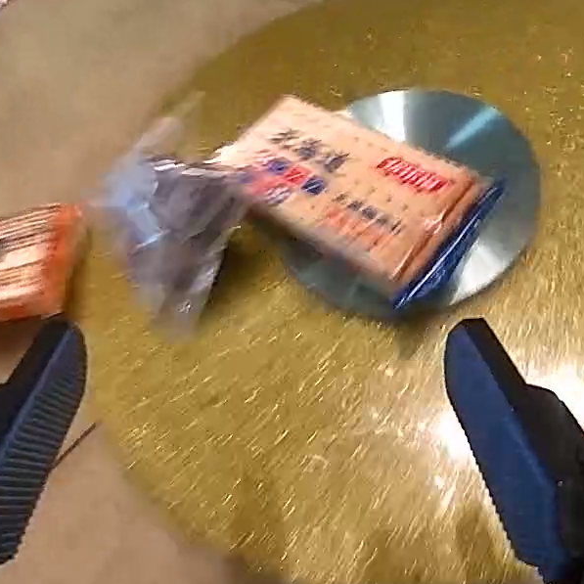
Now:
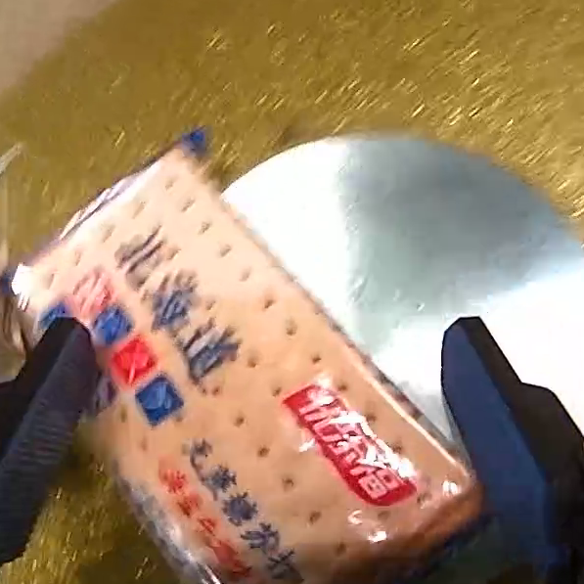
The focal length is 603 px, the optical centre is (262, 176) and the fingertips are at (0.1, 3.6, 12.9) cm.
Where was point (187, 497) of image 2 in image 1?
[341, 218]
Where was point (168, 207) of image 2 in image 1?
[296, 116]
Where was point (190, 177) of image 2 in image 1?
[301, 105]
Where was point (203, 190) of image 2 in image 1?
[311, 109]
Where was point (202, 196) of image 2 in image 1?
[310, 111]
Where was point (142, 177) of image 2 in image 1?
[270, 113]
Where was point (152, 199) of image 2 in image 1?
[280, 117]
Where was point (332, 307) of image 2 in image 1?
[393, 139]
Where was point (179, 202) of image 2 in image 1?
[296, 114]
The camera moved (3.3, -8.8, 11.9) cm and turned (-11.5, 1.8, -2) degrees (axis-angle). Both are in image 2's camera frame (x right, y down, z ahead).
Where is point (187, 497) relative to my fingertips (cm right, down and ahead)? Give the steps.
Same point in image 1: (341, 218)
Lens distortion: too large to triangulate
Estimated depth ≈ 10.3 cm
Right of the camera ≈ -1.4 cm
Down from the camera ≈ 6.1 cm
Offset = (right, down, depth) − fingertips = (-1.4, 6.1, 10.3) − (0.1, 3.6, 12.9) = (-1.5, 2.5, -2.6) cm
Between the fingers? maybe
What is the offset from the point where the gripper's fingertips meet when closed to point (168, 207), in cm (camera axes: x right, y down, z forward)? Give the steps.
Same point in image 1: (296, 116)
Lens distortion: small
With the camera's turn undone = (296, 116) rotated by (11.5, -1.8, 2) degrees = (282, -9)
Shift in y = -9 − 207 = -216 px
Pixels from centre = -9 − 176 = -185 px
Depth = (focal length × move down − pixels from centre × move ahead) / shift = (603 × (-8.8) − (-185) × 11.9) / (-216) = (-5306.4 − (-2201.5)) / (-216) = -3104.9 / (-216) = 14.4 cm
Right of the camera = (x − centre x) × depth / focal length = (168 − 262) × 14.4 / 603 = -2.2 cm
Down from the camera = (y − centre y) × depth / focal length = (207 − 176) × 14.4 / 603 = 0.7 cm
Offset = (right, down, depth) − fingertips = (-2.2, 0.7, 14.4) − (0.1, 3.6, 12.9) = (-2.3, -2.9, 1.5) cm
Between the fingers? no
